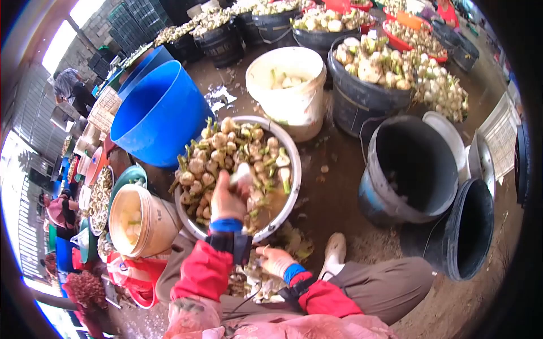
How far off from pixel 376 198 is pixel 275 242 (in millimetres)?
406

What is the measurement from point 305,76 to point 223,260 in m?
0.85

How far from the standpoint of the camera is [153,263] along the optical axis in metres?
0.49

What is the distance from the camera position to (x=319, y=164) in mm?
783

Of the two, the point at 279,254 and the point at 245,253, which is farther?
the point at 279,254

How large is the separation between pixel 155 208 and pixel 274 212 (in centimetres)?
45.9

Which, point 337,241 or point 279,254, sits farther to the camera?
point 337,241

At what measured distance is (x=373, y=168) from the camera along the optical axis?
1.266 feet

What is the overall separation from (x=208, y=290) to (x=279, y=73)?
870mm

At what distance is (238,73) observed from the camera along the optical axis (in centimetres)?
117.7

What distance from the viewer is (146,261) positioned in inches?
19.13

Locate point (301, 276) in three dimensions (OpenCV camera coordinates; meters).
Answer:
(0.089, 0.267, 0.347)

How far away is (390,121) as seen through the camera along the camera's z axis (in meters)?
0.40

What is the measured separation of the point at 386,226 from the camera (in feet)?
1.83

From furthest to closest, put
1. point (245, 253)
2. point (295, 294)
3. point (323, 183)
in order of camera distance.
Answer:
point (323, 183)
point (295, 294)
point (245, 253)

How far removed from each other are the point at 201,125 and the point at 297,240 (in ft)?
2.29

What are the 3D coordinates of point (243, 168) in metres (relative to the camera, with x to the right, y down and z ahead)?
(-0.052, 0.007, 0.423)

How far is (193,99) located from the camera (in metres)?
0.77

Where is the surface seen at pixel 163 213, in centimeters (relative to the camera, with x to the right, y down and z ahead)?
(-40.6, 19.5, 59.6)

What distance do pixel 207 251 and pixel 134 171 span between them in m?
1.06

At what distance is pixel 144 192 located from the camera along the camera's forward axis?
1.785ft

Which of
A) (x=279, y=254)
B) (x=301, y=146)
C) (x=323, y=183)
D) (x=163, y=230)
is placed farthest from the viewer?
(x=301, y=146)

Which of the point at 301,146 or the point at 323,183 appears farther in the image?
the point at 301,146
